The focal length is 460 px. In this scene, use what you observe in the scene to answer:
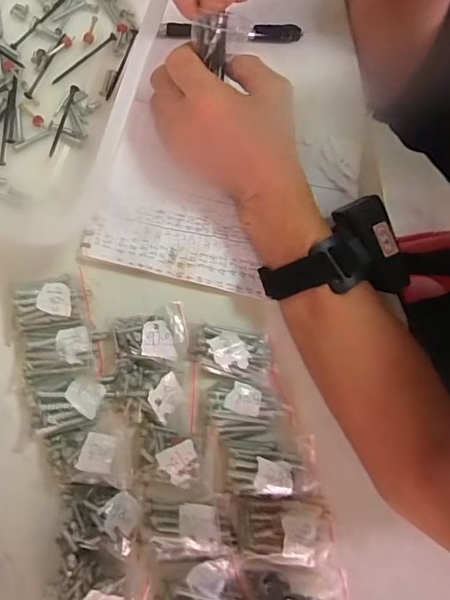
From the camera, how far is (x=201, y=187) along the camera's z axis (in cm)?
37.4

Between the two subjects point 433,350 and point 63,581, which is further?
point 433,350

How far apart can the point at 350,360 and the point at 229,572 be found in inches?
6.45

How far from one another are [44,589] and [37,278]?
20.8 cm

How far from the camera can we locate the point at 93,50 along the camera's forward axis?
14.33 inches

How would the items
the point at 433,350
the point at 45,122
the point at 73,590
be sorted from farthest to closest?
the point at 433,350, the point at 45,122, the point at 73,590

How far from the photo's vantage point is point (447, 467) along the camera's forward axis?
298mm

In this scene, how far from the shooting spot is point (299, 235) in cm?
32.5

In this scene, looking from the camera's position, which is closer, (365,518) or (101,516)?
(101,516)

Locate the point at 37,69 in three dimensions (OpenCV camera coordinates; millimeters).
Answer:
(-163, -202, 351)

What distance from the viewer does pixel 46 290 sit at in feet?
1.084

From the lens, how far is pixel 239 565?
1.131 ft

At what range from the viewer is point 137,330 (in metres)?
0.334

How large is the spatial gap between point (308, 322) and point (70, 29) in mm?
318

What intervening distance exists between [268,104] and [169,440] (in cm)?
24.7

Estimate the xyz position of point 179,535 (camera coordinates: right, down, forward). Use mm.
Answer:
(-35, 151, 330)

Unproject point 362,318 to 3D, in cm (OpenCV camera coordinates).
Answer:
(8.2, 0.8, 31.8)

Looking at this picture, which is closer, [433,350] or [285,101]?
[285,101]

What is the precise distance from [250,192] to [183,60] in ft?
0.345

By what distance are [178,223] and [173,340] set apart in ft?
0.303

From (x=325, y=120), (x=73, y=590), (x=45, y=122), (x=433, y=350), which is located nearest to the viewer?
(x=73, y=590)

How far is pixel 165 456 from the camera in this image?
329mm

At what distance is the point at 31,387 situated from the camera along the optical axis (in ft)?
1.062
